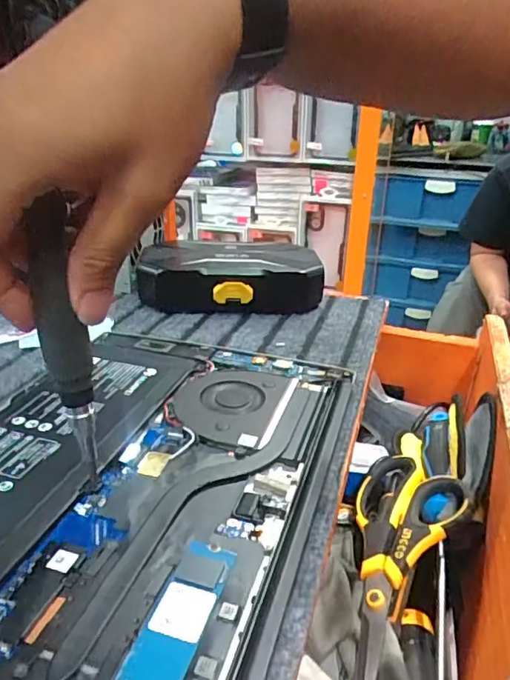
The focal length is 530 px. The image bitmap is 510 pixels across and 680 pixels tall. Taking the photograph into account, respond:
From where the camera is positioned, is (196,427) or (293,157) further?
(293,157)

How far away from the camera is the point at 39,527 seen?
24.2 cm

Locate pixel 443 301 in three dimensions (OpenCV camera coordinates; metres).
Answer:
(0.601, -0.122, 1.678)

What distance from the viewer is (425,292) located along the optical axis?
2.267 meters

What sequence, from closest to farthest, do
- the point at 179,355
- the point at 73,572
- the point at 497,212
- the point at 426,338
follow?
the point at 73,572 → the point at 179,355 → the point at 426,338 → the point at 497,212

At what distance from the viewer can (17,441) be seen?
29.8 cm

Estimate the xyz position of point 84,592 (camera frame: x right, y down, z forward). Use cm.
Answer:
(-6.9, 10.2, 21.3)

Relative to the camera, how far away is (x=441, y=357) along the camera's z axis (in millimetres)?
558

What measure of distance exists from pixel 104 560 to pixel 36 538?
3.4 cm

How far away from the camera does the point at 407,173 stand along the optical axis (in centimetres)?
200.6

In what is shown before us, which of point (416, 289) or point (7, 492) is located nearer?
point (7, 492)

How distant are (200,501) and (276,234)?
0.848 m

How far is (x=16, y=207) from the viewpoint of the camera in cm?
18.4

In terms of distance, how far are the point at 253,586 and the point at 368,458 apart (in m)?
0.289

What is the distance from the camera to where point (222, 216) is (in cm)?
110.1

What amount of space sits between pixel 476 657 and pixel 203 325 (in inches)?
12.96

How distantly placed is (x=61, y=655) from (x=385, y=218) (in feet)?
6.587

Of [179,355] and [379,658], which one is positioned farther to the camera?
[179,355]

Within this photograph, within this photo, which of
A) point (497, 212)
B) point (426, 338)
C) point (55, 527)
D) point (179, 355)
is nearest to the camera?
point (55, 527)

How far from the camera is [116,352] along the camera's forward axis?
0.400m

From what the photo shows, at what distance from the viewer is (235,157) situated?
1.039 metres

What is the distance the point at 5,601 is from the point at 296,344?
308 mm

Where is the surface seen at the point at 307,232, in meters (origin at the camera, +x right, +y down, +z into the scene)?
(0.103, -0.212, 1.041)
